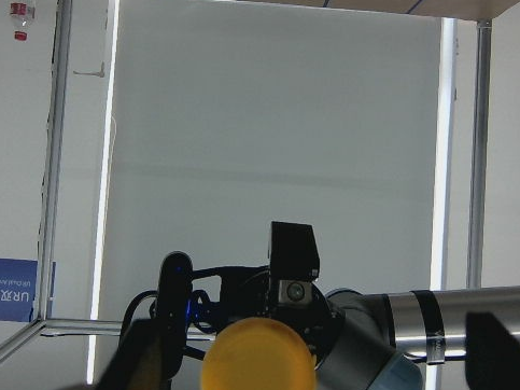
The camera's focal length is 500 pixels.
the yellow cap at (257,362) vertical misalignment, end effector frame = 2.4 cm down.
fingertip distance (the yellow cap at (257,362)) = 3.7 cm.
